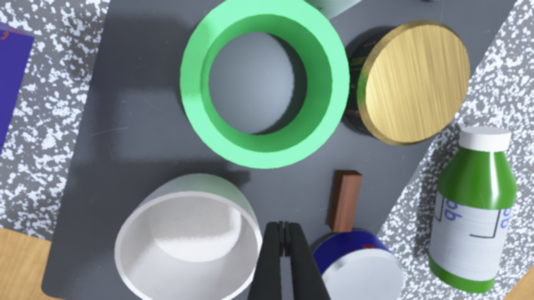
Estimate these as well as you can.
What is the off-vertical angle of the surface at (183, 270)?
about 11 degrees
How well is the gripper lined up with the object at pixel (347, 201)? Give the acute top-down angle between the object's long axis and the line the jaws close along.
about 88 degrees
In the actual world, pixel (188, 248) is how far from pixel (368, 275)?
about 0.158 m
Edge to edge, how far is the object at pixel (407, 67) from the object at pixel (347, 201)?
about 0.033 m
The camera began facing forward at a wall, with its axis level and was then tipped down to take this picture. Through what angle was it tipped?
about 71 degrees
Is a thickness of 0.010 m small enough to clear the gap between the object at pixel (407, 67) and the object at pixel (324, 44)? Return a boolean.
true
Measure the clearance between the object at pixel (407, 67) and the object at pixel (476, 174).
about 0.028 m
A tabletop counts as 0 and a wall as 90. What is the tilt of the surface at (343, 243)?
about 90 degrees
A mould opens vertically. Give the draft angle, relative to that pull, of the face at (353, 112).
about 0 degrees
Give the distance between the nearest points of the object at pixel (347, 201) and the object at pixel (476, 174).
about 0.075 m
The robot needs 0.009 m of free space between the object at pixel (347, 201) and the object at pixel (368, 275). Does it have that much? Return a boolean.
false
